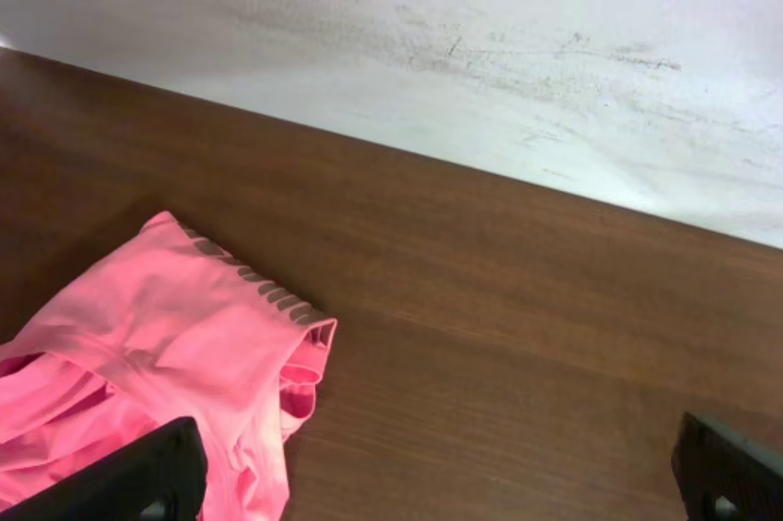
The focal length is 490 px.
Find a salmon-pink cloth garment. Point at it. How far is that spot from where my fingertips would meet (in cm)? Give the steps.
Where the fingertips would meet: pixel (438, 441), depth ≈ 9.5 cm
Salmon-pink cloth garment: pixel (171, 338), depth ≈ 31.9 cm
Ahead = object depth - fingertip depth = 31.9 - 9.5 = 22.4 cm
Right of the fingertips ≈ -17.9 cm
Down from the fingertips ≈ 1.2 cm
Distance = √(ahead² + right² + down²) = √(22.4² + (-17.9)² + 1.2²) = 28.7 cm
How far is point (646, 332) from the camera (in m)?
0.41
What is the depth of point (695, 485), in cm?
8.9
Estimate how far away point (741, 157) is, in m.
0.33
